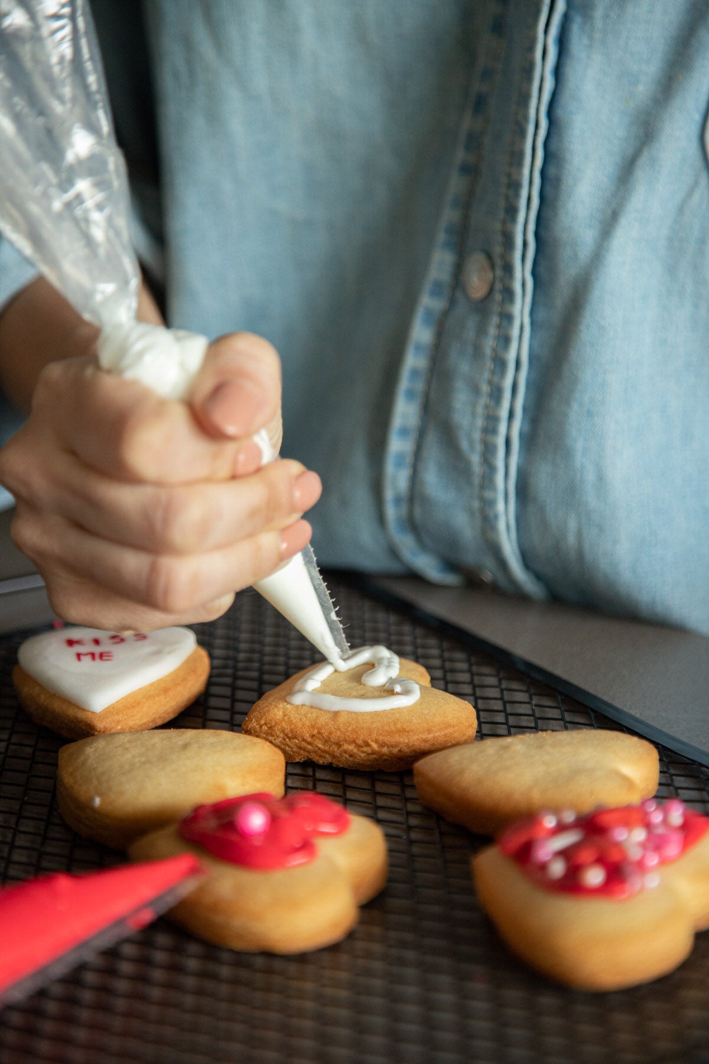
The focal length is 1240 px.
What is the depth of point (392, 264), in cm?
50.8
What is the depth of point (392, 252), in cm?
50.7
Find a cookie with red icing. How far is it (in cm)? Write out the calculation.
Location: (275, 871)
Edges: (130, 853), (385, 872)
Apparent size = √((385 - 130)² + (872 - 853)²) = 256 px
True size ≈ 6.2 cm
Depth = focal length × true size / apparent size = 1240 × 6.2 / 256 = 30.0 cm
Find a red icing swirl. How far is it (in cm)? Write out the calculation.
Location: (264, 828)
Edges: (179, 832), (348, 821)
Apparent size = √((348 - 179)² + (832 - 821)²) = 169 px
True size ≈ 4.2 cm
Depth = focal length × true size / apparent size = 1240 × 4.2 / 169 = 30.8 cm
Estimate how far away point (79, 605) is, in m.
0.347
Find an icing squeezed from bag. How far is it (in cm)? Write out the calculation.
Location: (368, 679)
Edges: (286, 695), (417, 683)
Apparent size = √((417 - 286)² + (695 - 683)²) = 132 px
True size ≈ 4.1 cm
Depth = focal length × true size / apparent size = 1240 × 4.1 / 132 = 38.5 cm
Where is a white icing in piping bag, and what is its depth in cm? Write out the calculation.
Location: (174, 382)
Edges: (133, 321), (350, 666)
Apparent size = √((350 - 133)² + (666 - 321)²) = 408 px
True size ≈ 10.2 cm
Depth = focal length × true size / apparent size = 1240 × 10.2 / 408 = 31.0 cm
